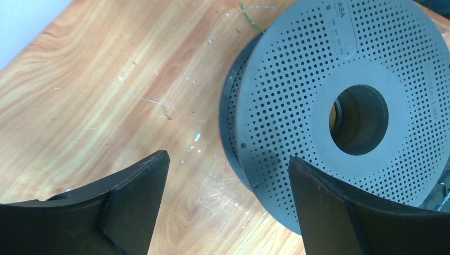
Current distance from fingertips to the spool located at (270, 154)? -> Approx. 0.03 meters
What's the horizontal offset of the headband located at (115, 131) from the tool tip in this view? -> This photo doesn't show any headband.
